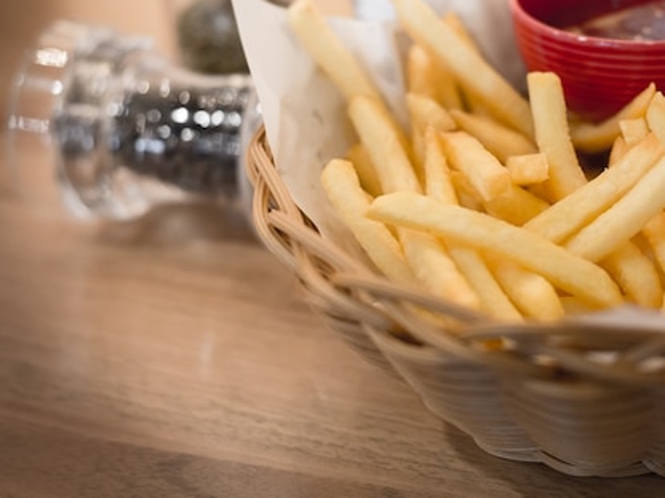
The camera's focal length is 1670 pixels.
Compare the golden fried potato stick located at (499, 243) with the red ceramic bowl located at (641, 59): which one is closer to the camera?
golden fried potato stick

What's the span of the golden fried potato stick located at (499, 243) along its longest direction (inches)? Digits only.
2.6

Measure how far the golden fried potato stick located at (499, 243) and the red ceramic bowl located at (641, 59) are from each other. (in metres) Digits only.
0.095

